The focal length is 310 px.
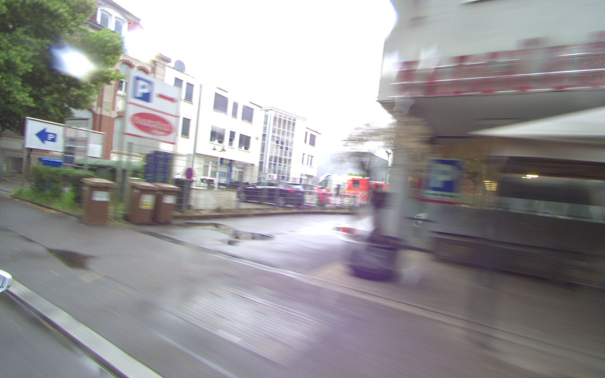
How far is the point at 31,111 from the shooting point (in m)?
14.1

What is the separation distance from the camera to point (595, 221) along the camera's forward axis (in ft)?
21.7

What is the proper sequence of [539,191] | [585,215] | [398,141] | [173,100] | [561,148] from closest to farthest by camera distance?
[561,148] < [398,141] < [585,215] < [539,191] < [173,100]

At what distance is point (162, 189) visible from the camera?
858 cm

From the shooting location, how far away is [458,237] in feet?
22.5

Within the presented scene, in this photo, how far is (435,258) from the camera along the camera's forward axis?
7536 millimetres

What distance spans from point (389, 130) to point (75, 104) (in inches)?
644

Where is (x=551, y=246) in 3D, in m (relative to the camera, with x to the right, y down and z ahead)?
(4.91, 0.94, 6.18)

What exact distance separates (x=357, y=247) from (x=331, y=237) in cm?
463

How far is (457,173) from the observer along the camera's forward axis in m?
7.96

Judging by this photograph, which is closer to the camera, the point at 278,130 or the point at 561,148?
the point at 561,148

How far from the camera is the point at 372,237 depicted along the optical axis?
17.4 ft

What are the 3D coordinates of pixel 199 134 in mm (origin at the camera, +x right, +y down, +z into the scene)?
(-10134, -5880, 30232)

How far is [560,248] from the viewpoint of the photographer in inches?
242

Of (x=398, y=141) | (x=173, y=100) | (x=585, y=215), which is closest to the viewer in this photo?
(x=398, y=141)

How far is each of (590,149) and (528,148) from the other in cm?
47

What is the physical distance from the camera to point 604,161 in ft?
9.08

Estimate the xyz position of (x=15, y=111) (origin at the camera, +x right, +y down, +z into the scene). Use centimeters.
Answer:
(-1248, -357, 1345)

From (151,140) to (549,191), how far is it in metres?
10.2

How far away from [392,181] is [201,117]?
91.8 feet

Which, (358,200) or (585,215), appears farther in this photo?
(358,200)

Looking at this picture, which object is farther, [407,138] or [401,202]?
[401,202]

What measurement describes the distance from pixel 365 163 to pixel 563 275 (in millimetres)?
4537
